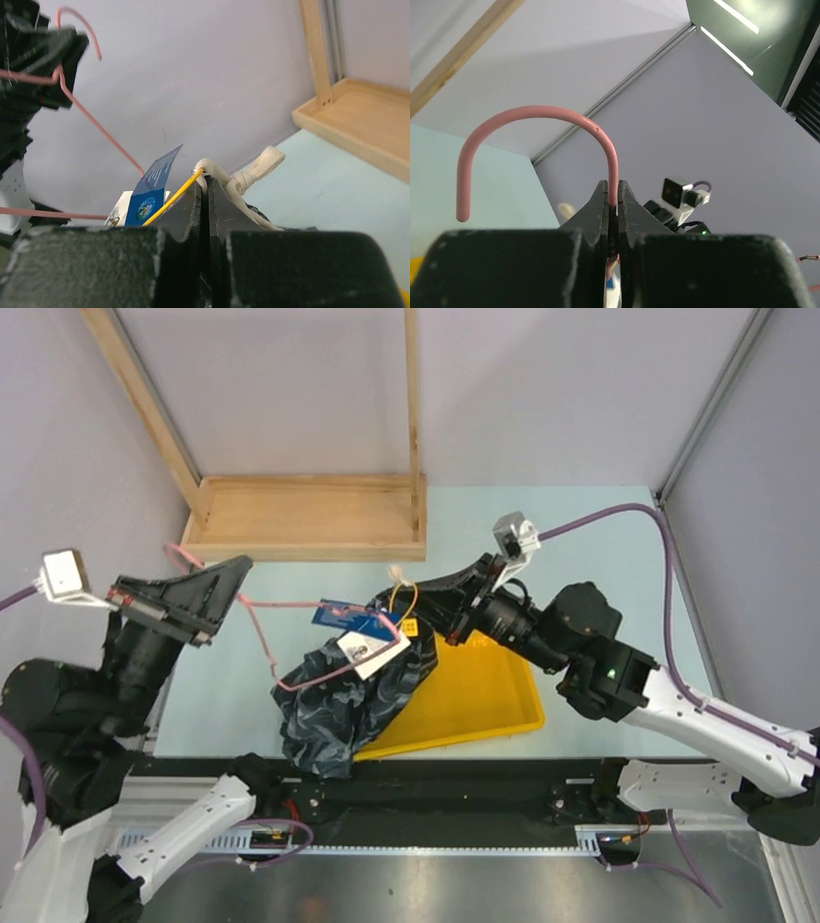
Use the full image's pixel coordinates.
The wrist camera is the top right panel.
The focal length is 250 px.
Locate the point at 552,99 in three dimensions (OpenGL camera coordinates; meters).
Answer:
(-0.255, 0.224, -0.987)

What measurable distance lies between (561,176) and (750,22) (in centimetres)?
155.9

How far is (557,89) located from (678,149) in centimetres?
53.4

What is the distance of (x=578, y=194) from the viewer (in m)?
1.124

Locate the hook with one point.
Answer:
(538,115)

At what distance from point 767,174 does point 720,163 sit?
0.160 m

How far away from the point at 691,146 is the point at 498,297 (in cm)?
102.4

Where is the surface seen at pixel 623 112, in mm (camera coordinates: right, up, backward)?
(26, 196, -1135)

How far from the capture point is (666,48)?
1.093 metres

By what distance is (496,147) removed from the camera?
1029mm

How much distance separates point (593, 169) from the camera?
1127 mm

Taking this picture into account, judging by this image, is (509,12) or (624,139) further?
(624,139)

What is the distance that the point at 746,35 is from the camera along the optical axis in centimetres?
172.7

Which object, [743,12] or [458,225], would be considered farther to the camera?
[743,12]

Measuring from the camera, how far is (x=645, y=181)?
1.037m

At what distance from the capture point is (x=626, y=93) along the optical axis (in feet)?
3.766

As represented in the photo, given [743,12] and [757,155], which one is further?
[743,12]

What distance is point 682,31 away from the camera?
1.080 meters
